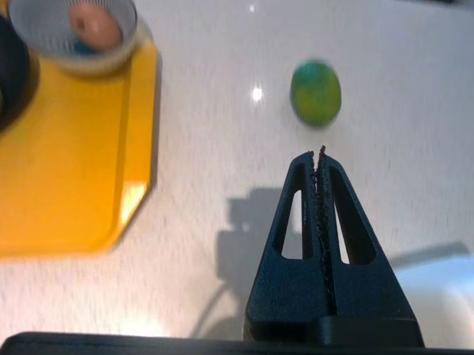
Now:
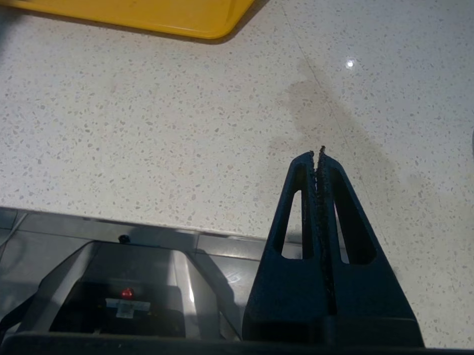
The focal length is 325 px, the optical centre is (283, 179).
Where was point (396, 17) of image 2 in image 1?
[280, 181]
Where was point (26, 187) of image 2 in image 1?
out of view
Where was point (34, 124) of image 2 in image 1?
out of view
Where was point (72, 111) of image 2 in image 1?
out of view
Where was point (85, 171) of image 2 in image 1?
out of view
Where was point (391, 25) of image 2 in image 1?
[276, 191]
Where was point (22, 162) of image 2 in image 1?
out of view
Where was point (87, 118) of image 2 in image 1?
out of view
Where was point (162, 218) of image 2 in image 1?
out of view
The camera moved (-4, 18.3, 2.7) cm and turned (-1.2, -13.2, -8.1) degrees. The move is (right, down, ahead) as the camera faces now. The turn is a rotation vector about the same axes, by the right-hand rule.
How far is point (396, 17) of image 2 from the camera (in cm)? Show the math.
Match in image 1: (280, 181)
Lens distortion: small
With the camera's turn undone = (280, 181) rotated by (1.2, 13.2, 8.1) degrees = (356, 179)
Disparity in y = 179 − 17 = 162 px
Pixels from centre = 179 − 179 = 0 px
Depth = (focal length × move down − pixels from centre × move ahead) / disparity = (325 × 18.3 − 0 × 2.7) / 162 = (5947.5 − 0) / 162 = 5947.5 / 162 = 36.7 cm
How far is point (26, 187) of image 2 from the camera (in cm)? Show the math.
Match in image 1: out of view, so can't triangulate
Depth by eye ≈ 27.7 cm
